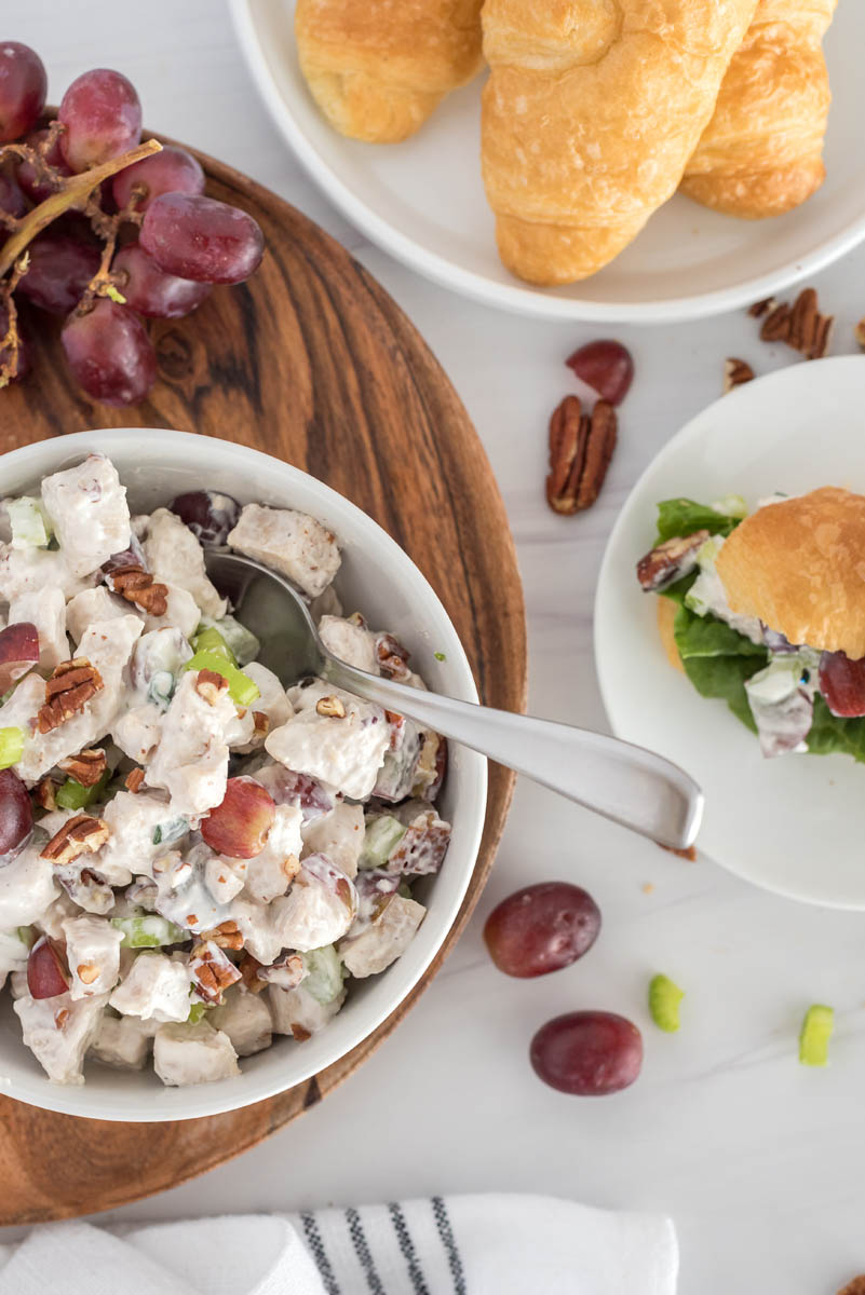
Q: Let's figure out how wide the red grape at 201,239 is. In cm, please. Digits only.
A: 1.9
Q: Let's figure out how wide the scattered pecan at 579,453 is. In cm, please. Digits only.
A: 1.7
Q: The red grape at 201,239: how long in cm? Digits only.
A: 2.7
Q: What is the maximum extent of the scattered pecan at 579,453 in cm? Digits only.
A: 3.2
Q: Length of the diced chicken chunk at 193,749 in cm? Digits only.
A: 2.9
